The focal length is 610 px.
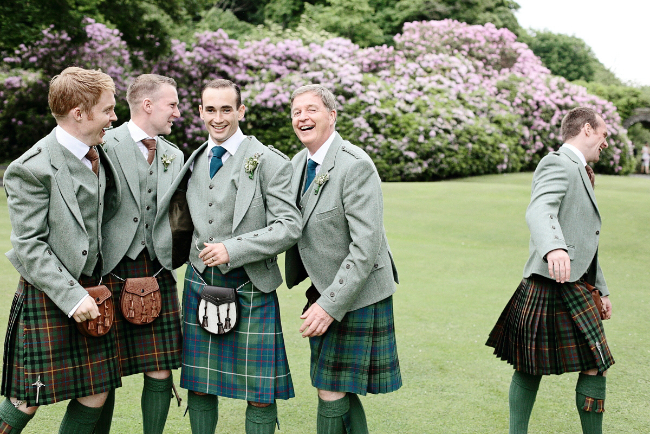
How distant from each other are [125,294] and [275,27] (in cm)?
1812

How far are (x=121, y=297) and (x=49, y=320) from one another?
37 cm

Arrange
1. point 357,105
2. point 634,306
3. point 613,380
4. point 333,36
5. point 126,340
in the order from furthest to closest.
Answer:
point 333,36
point 357,105
point 634,306
point 613,380
point 126,340

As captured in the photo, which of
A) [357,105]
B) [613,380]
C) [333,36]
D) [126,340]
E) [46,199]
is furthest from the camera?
[333,36]

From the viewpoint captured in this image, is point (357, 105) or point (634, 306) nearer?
point (634, 306)

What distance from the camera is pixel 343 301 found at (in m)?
2.64

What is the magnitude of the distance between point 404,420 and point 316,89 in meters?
1.96

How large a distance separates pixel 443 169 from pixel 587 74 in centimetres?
2418

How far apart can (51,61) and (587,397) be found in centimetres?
1669

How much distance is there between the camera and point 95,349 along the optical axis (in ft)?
8.84

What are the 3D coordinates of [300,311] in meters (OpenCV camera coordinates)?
(-0.23, 0.88, 5.66)

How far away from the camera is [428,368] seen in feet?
14.0

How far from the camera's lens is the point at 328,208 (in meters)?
2.75

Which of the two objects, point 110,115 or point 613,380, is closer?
point 110,115

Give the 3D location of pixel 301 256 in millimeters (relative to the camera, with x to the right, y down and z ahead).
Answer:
(-108, 186, 2830)

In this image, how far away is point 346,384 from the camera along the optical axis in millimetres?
2758

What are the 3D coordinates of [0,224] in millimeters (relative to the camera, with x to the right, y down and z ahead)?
(-5136, 124, 9570)

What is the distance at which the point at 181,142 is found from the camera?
1830 centimetres

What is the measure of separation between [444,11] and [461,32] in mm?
8046

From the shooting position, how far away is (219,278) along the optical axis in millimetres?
2807

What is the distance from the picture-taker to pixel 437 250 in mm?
8688

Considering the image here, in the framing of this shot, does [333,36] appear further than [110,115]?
Yes

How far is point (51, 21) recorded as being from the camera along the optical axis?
14164 millimetres
